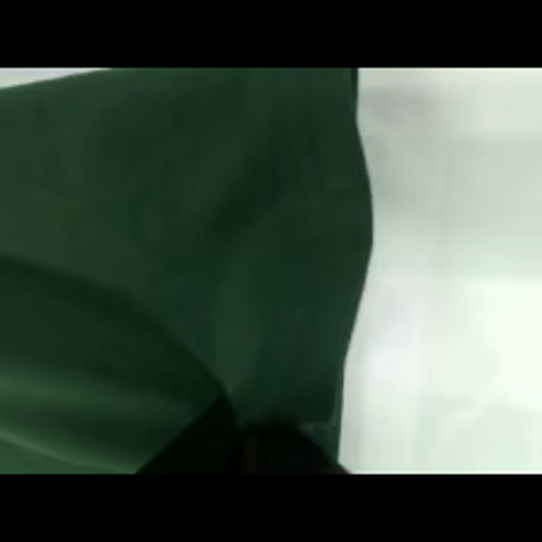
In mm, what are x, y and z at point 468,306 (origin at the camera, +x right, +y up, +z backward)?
(73, -2, -173)

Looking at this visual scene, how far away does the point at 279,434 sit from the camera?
15.5cm

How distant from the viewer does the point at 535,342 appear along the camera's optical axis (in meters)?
0.168

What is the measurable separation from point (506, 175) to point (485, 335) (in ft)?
0.162

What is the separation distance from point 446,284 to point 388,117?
54 mm

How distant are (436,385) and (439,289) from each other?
3.5 centimetres

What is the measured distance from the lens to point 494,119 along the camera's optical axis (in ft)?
0.507

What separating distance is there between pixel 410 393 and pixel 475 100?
9.6 cm

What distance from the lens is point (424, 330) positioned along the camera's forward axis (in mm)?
182

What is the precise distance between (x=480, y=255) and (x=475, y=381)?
43 mm

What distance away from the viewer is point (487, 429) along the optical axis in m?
0.185

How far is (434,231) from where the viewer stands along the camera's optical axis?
0.169 meters

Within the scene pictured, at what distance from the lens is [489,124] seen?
155 mm

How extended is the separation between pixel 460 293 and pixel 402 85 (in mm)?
65

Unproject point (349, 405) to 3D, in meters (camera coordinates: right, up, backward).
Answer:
(0.043, -0.039, -0.208)

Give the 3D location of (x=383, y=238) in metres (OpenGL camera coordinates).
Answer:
(0.048, 0.020, -0.180)

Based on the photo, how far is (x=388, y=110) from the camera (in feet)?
0.537

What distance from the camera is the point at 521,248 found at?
161 millimetres
